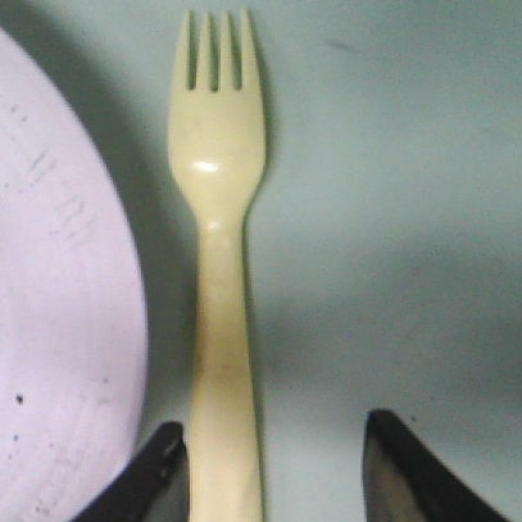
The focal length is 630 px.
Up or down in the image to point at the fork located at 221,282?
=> For the jaws to point directly at the fork located at 221,282, the camera frame direction is up.
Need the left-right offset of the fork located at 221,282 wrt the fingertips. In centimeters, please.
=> Compared with the fingertips, the fork located at 221,282 sits off to the side by 1.8 cm left.
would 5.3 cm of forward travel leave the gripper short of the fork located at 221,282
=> yep
